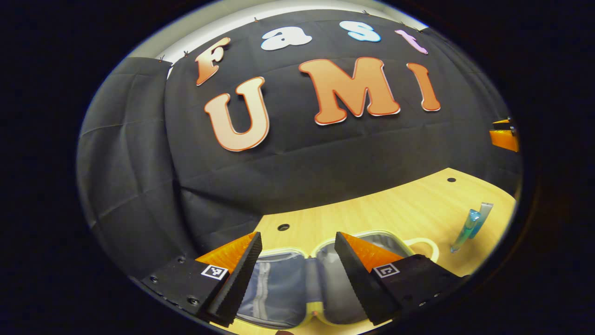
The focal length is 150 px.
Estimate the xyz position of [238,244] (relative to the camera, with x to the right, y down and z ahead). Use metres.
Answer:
(-0.051, 0.073, 0.108)

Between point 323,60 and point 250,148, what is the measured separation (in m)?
0.519

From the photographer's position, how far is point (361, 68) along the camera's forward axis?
1.407 ft

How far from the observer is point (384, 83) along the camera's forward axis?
44.3cm

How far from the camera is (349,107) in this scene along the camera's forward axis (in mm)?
508

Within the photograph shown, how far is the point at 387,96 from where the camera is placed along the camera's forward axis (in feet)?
1.538

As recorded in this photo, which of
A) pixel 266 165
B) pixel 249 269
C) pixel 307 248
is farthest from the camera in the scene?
pixel 266 165

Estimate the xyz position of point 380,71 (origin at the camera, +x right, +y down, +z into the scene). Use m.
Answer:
(0.354, -0.479, 0.420)

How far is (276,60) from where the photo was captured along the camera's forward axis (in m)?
0.446

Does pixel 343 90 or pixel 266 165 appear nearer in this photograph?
pixel 343 90

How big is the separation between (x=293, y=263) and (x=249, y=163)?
479mm

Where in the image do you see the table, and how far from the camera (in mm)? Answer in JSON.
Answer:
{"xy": [372, 210], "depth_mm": 589}

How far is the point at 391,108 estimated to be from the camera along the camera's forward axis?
49.1 centimetres

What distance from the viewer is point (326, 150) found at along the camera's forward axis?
0.595 metres

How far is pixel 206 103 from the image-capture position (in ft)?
1.765

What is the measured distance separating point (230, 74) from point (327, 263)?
880 millimetres

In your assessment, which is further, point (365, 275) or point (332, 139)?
point (332, 139)

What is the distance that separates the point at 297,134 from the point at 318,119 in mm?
109
